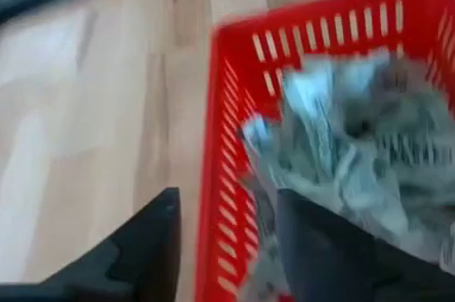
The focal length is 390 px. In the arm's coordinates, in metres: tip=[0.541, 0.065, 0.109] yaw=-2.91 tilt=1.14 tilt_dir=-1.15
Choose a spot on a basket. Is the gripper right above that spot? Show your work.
Basket: at (409, 16)
Where the gripper would land: (272, 273)
Error right in the image ~ 0.086 m
Error up in the image ~ 0.108 m
Image right, in the arm's axes = (cos(yaw), sin(yaw)) = (cos(-2.91), sin(-2.91)) = (-0.973, -0.230)
Image up, in the arm's axes = (-sin(yaw), cos(yaw)) = (0.230, -0.973)
Move = error right * image right + error up * image up = 0.086 * (-0.973, -0.230) + 0.108 * (0.230, -0.973) = (-0.059, -0.125) m
New position = tip + move = (0.541, 0.065) + (-0.059, -0.125) = (0.482, -0.060) m
Distance to move = sqrt((-0.059)**2 + (-0.125)**2) = 0.138 m
Lined up (within 0.02 m)? 0.138 >= 0.02, so no
